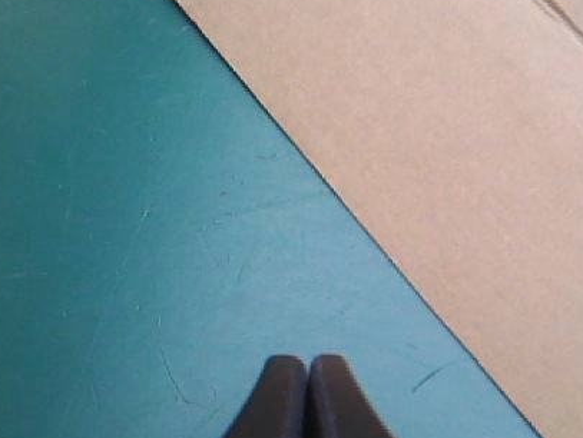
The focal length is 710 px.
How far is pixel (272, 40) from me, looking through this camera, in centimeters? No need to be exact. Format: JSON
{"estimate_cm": 27}

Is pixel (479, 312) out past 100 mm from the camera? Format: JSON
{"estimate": true}

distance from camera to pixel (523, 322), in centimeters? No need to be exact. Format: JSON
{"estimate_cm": 23}

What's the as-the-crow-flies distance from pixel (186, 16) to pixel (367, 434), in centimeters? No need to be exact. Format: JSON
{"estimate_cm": 22}

